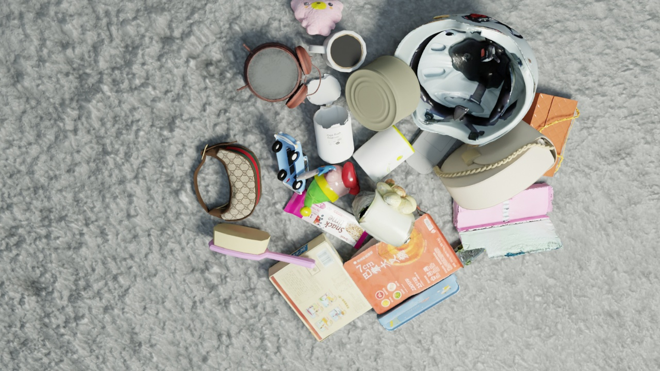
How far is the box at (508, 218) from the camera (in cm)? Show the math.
Edges: (454, 225), (552, 209)
Real span ≈ 22.7 cm
Span in pixels = √((552 - 454)² + (225 - 209)²) = 99 px
Focal length ≈ 470 px
Distance = focal length · real span / span in pixels = 470 · 22.7 / 99 = 107.8 cm
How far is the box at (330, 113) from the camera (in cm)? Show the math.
Edges: (323, 74), (341, 162)
Real span ≈ 18.5 cm
Span in pixels = √((341 - 323)² + (162 - 74)²) = 90 px
Distance = focal length · real span / span in pixels = 470 · 18.5 / 90 = 96.6 cm
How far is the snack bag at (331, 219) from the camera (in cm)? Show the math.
Edges: (290, 198), (366, 238)
Real span ≈ 19.2 cm
Span in pixels = √((366 - 290)² + (238 - 198)²) = 86 px
Distance = focal length · real span / span in pixels = 470 · 19.2 / 86 = 104.9 cm
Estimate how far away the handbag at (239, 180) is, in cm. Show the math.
Edges: (227, 142), (227, 220)
Real span ≈ 16.4 cm
Span in pixels = 220 - 142 = 78 px
Distance = focal length · real span / span in pixels = 470 · 16.4 / 78 = 98.8 cm
